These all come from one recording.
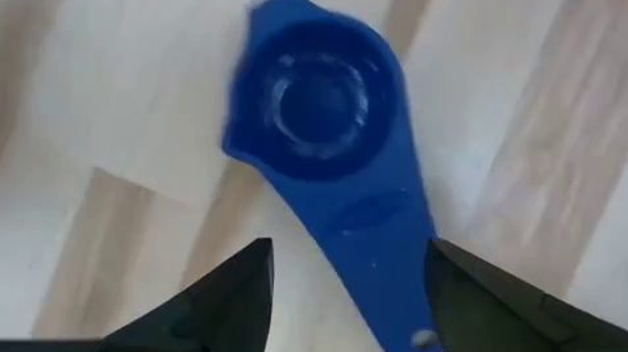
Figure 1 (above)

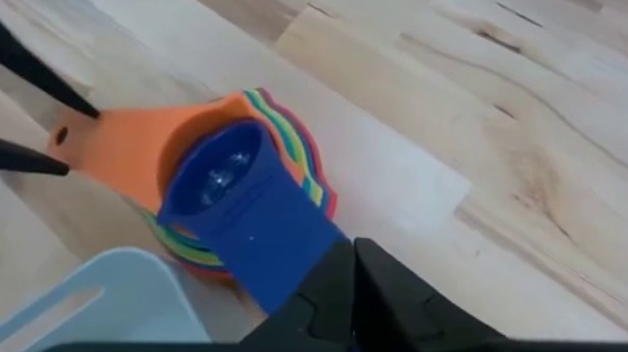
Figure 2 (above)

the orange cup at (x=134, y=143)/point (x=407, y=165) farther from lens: point (x=407, y=165)
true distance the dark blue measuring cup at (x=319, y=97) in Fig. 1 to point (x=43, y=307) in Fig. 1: 12 centimeters
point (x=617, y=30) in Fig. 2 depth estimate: 24 centimeters
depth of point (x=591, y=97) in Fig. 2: 23 centimeters
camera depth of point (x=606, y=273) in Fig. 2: 21 centimeters
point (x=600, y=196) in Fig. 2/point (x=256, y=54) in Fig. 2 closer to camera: point (x=600, y=196) in Fig. 2
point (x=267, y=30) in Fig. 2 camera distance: 28 centimeters
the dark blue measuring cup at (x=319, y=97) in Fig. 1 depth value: 14 centimeters
